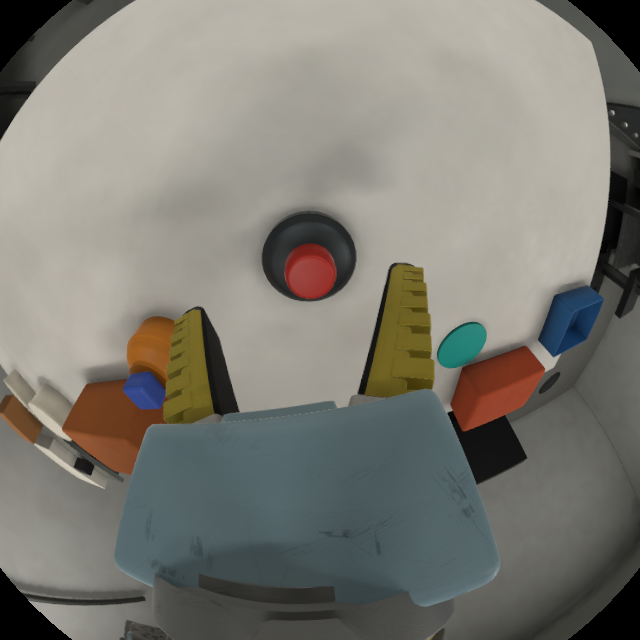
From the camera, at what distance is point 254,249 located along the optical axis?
25.3 cm

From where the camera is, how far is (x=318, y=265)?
206 mm

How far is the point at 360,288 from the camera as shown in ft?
0.96

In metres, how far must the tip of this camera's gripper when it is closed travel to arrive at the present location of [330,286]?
0.09

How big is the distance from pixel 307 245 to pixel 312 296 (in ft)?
0.16

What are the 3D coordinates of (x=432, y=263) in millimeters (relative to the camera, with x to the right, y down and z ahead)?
(140, -70, 277)

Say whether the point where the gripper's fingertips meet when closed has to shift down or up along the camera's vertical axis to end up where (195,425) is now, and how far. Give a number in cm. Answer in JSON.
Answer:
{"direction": "down", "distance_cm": 3.6}

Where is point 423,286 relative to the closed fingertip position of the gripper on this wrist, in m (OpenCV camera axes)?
(0.060, -0.006, -0.038)

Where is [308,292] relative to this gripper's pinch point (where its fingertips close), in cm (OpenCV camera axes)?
(0.3, -1.6, 8.1)

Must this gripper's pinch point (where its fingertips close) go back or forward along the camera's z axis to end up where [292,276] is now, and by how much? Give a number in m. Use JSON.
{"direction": "forward", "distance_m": 0.071}

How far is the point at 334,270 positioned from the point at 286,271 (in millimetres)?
42

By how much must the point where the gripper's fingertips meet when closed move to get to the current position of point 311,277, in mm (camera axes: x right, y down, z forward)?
(6, -29, 73)

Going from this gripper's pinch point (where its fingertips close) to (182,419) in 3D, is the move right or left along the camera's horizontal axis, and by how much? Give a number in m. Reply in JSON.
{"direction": "left", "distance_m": 0.034}

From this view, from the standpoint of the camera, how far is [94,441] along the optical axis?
25.8 cm

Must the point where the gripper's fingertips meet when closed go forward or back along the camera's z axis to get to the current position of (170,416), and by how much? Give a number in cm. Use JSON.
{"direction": "back", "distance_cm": 7.1}

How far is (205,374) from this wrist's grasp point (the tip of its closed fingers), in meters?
0.07

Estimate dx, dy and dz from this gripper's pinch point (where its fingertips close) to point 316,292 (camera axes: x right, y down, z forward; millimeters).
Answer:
(10, -16, 82)

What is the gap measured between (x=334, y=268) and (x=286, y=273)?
4.3cm

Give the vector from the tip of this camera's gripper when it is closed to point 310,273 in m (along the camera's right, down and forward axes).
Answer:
(0.005, -0.032, 0.070)

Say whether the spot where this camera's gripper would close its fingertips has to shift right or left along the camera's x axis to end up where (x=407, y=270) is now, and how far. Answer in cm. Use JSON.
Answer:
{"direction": "right", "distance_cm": 5.8}
